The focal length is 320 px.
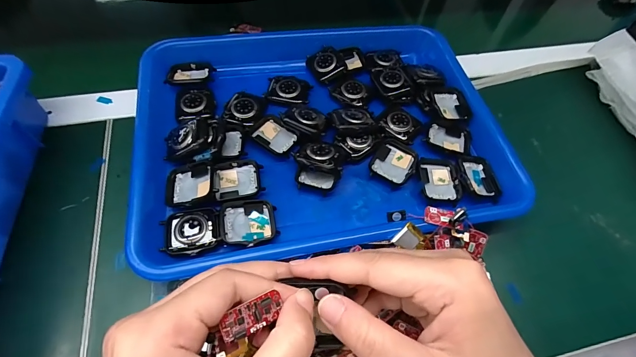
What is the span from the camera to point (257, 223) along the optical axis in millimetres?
262

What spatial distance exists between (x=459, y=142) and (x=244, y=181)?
0.697ft

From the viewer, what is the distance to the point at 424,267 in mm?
144

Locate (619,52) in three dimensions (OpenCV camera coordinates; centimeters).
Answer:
(33.9, -14.2, 36.2)

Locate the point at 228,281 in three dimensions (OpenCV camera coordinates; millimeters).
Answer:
(-38, 44, 139)

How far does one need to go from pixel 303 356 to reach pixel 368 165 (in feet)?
0.62

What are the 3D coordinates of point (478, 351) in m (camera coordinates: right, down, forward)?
(0.068, 0.073, 0.136)

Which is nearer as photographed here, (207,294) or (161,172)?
(207,294)

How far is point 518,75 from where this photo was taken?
407 millimetres

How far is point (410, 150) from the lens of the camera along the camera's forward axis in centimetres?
30.4

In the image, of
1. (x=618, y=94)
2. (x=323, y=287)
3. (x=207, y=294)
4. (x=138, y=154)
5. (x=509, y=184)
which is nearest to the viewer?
(x=207, y=294)

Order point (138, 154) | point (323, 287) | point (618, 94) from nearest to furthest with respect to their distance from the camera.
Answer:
point (323, 287) < point (138, 154) < point (618, 94)

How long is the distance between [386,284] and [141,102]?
0.866 ft

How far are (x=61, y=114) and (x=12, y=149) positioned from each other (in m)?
0.09

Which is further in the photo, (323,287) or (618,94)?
(618,94)

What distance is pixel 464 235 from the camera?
0.25m

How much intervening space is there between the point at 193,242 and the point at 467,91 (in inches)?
11.83

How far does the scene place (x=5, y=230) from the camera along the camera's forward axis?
0.827 feet

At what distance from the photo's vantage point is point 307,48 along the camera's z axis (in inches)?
15.64

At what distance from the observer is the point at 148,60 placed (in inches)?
12.16

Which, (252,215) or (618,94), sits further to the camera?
(618,94)

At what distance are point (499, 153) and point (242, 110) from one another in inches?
9.70

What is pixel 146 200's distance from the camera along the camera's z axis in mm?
250
